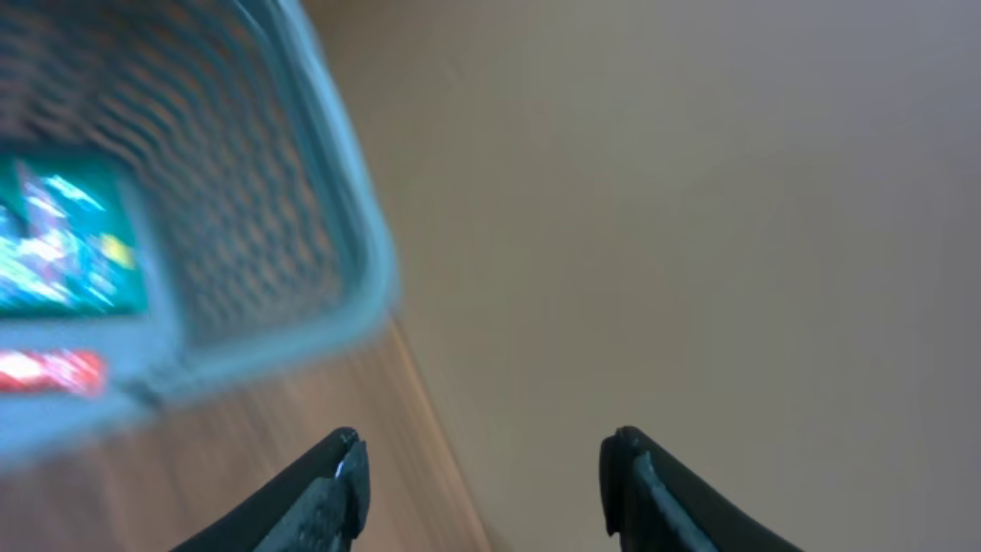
- For someone being photographed and looking back at this camera, is the red packet seen at (x=66, y=370) on their left or right?
- Right.
- Relative to the red packet seen at (x=66, y=370), is the camera's pointing error a leftward one?
- No.
- After the wrist spins the camera 180 degrees about its viewing axis, where does the basket seen at (x=178, y=86) appear, right or left?
- Right.
